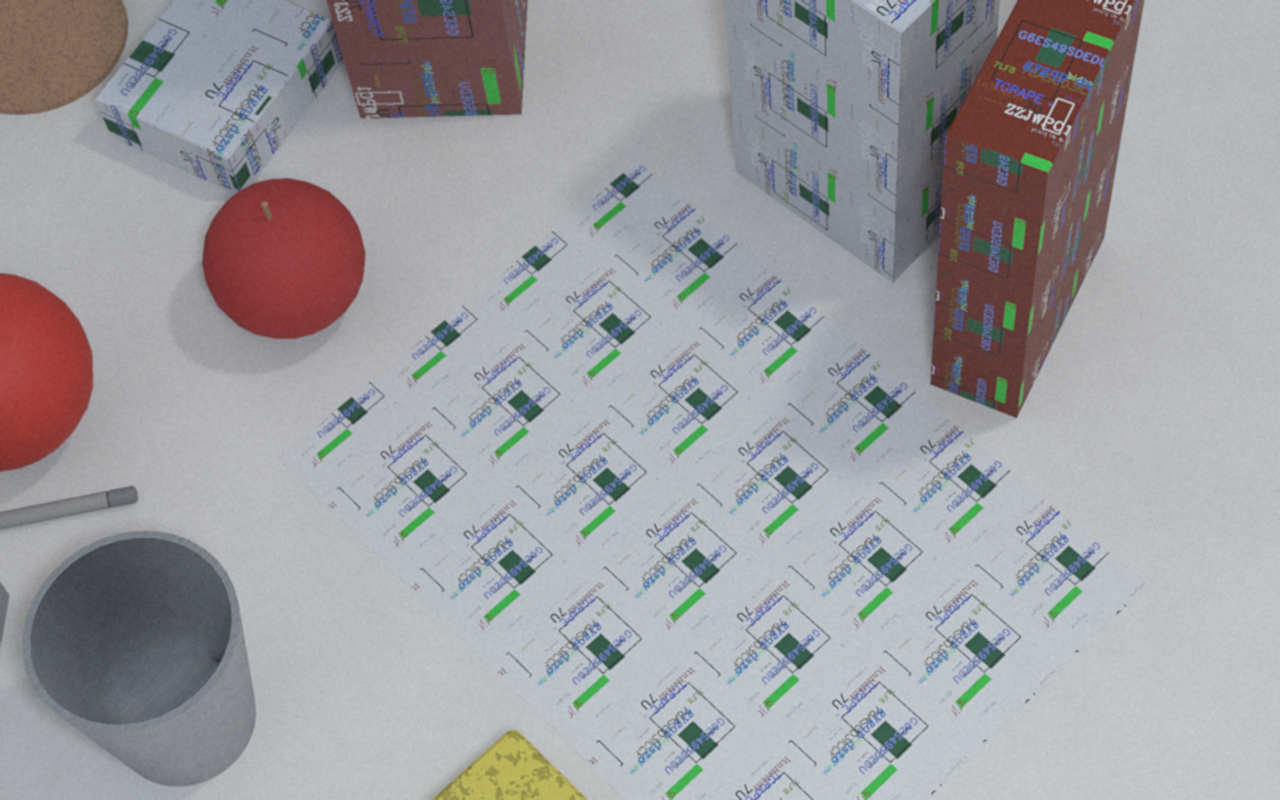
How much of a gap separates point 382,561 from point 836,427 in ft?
0.644

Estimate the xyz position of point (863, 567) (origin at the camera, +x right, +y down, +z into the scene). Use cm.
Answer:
(9.0, 6.8, 100.4)

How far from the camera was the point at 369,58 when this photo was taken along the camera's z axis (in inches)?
42.96

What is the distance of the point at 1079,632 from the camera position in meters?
0.983

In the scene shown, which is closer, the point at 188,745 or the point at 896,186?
the point at 188,745

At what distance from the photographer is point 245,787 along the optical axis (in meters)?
0.976

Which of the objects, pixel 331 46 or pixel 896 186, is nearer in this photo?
pixel 896 186

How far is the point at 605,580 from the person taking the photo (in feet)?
3.310

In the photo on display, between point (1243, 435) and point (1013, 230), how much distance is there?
171 millimetres

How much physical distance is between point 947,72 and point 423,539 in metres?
0.285

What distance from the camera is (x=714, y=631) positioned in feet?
3.263

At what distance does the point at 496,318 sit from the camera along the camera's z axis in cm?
107.4

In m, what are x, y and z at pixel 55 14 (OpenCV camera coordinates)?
(-0.275, -0.182, 1.169)

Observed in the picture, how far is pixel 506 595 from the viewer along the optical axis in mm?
1009

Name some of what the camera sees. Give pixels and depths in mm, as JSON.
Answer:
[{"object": "box", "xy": [221, 85], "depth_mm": 1108}]

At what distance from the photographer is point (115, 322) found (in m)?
1.087

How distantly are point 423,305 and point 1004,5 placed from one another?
0.302 metres

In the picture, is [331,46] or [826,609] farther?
[331,46]
